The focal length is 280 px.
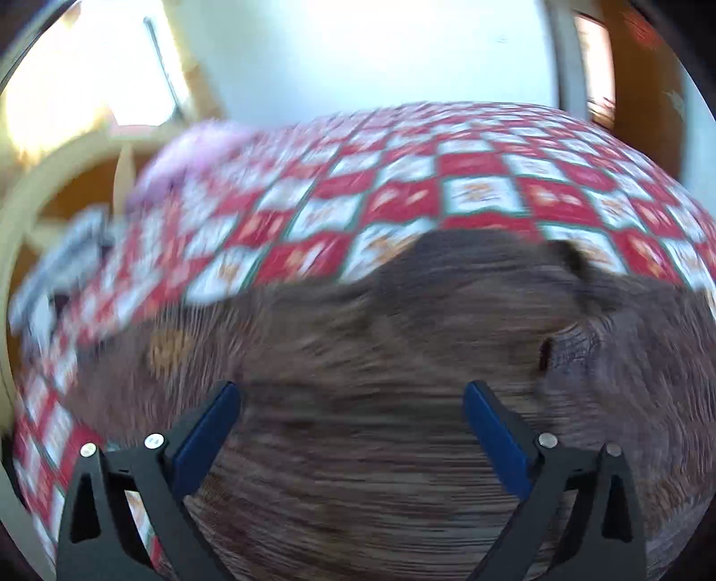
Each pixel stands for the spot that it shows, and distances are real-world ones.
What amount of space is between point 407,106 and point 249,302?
1110 millimetres

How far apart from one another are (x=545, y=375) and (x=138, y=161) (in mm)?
1559

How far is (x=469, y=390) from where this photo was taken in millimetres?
97

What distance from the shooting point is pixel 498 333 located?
136 millimetres

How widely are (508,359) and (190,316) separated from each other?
0.261 meters

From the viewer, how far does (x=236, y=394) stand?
0.099m

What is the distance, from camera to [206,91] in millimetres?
1145

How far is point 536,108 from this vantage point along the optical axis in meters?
0.620

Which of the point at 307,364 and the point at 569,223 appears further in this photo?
the point at 569,223

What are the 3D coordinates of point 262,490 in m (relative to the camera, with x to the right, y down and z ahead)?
(-0.044, 0.094, 0.109)

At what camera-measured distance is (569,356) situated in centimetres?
10.7

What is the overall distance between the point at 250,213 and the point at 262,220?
0.049 meters

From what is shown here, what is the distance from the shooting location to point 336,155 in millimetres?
499

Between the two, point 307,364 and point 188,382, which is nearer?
point 307,364

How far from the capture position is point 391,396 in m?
0.124

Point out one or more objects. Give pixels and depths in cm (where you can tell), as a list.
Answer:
- brown knitted sweater (358, 349): 14.8 cm
- cream headboard (54, 179)

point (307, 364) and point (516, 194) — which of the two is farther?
point (516, 194)

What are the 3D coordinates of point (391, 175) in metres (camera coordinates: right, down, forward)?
(0.057, -0.177, 0.344)
